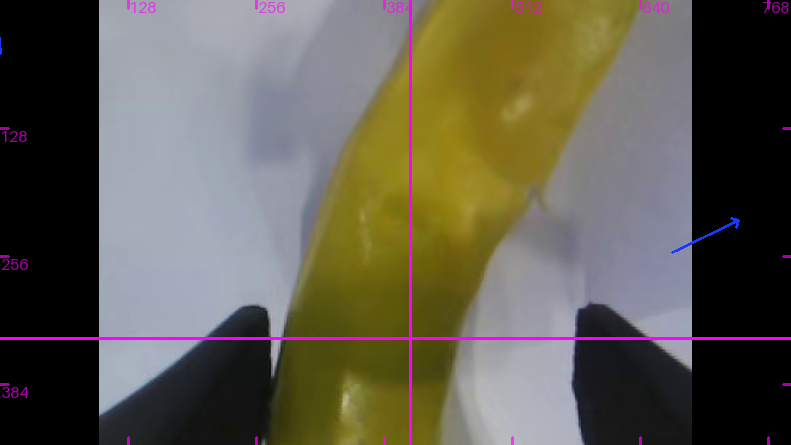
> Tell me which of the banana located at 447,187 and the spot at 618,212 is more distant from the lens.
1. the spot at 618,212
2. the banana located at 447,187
1. the spot at 618,212
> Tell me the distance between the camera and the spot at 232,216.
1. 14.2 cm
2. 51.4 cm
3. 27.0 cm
1. 14.2 cm
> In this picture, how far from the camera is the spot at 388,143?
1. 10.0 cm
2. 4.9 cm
1. 10.0 cm
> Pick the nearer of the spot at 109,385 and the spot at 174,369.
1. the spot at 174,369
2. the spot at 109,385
1. the spot at 174,369
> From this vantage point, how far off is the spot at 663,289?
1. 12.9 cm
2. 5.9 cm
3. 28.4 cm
1. 12.9 cm
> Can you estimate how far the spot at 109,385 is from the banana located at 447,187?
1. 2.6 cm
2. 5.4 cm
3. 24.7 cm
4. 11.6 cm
4. 11.6 cm
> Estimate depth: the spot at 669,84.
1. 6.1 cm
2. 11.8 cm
2. 11.8 cm
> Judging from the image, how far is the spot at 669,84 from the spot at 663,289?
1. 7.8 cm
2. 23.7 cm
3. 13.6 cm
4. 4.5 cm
4. 4.5 cm
